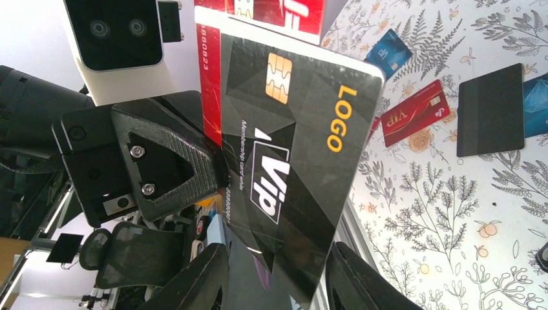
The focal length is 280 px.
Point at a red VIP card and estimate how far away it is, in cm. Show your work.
Pixel: (423, 109)
Edge pixels: (383, 129), (444, 96)
Size in pixels = √((444 − 383)² + (129 − 96)²) = 69 px
Real size ≈ 8.1 cm
Distance from the camera = focal length × real size ÷ size in pixels = 280 × 8.1 ÷ 69 = 32.9 cm
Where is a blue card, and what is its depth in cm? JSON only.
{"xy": [531, 88], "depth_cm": 23.8}
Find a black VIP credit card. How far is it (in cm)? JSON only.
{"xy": [301, 92], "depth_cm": 6.5}
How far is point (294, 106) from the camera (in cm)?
6.9
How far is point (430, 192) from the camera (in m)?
0.288
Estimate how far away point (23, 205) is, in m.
3.238
